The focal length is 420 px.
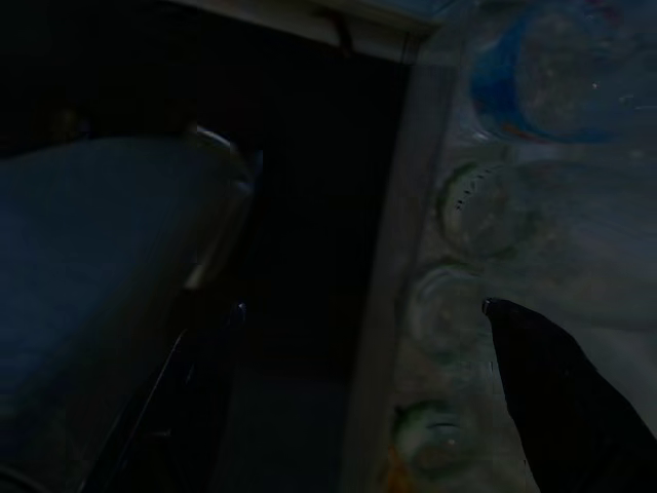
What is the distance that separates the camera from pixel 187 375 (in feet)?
0.254

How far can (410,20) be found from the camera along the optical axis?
1.764ft

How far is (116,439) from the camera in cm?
6.5

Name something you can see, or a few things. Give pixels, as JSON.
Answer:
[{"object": "door-shelf bottles", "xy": [482, 211]}]

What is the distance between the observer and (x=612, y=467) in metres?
0.065

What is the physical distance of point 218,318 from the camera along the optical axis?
0.096 metres

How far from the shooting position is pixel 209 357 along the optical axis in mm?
85

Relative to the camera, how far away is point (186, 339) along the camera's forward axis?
0.087m
